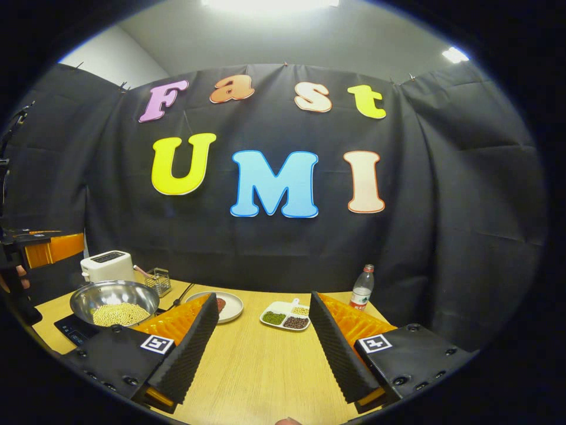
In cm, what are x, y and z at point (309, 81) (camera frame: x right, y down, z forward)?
(17.3, -82.2, 81.0)

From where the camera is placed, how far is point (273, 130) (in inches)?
30.67

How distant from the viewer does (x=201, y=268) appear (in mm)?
757

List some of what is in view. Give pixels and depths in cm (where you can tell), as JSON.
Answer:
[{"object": "wire holder", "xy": [157, 281]}, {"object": "pot", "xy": [114, 300], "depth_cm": 33.3}, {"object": "bottle", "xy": [361, 287], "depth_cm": 50.6}, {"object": "wooden table", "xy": [268, 365]}, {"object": "cooktop", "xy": [71, 331]}, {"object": "white toaster", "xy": [106, 265], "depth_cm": 40.2}]

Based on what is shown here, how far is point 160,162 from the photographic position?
0.744m

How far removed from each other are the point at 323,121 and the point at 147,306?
105.8 cm

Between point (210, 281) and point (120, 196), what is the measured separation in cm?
69.3

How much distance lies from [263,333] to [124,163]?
1098 millimetres

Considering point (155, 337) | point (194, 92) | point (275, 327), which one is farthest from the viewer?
point (194, 92)

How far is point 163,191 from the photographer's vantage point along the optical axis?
741 millimetres

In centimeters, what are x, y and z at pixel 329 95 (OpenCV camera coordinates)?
(26.5, -69.7, 80.0)

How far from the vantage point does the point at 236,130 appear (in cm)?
77.6

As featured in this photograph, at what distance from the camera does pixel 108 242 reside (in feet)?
2.212

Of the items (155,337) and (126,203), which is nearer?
(155,337)

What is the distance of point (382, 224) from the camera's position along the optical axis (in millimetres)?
762

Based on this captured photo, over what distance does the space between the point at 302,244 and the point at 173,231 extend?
0.585m

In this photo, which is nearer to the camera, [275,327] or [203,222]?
[275,327]

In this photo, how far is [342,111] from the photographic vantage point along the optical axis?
0.791m
